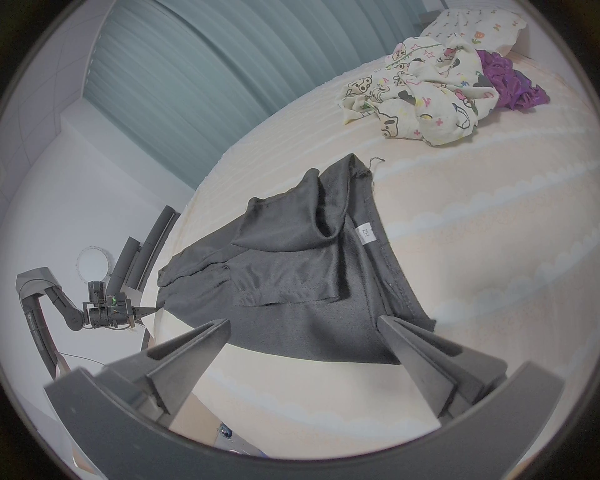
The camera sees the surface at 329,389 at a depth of 0.094 meters.
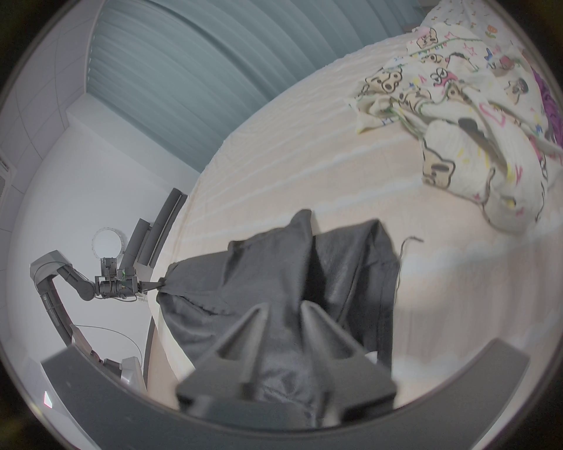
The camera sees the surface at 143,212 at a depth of 1.640 meters.
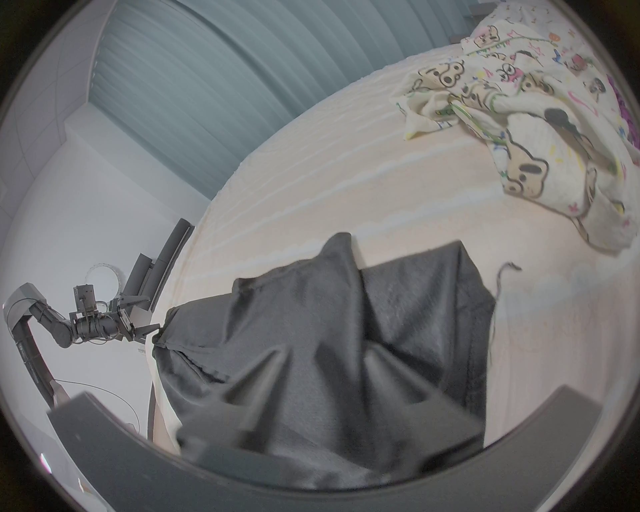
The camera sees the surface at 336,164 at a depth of 0.230 meters.
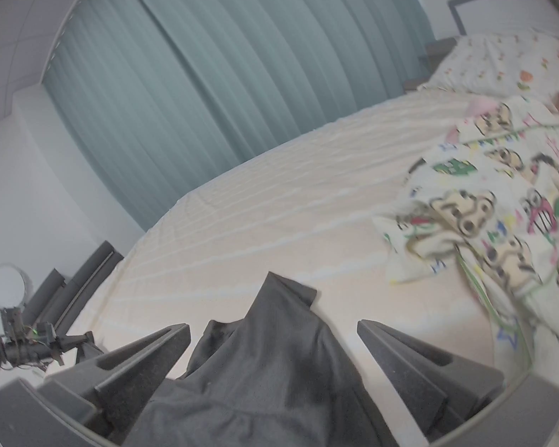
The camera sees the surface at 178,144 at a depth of 1.340 meters.
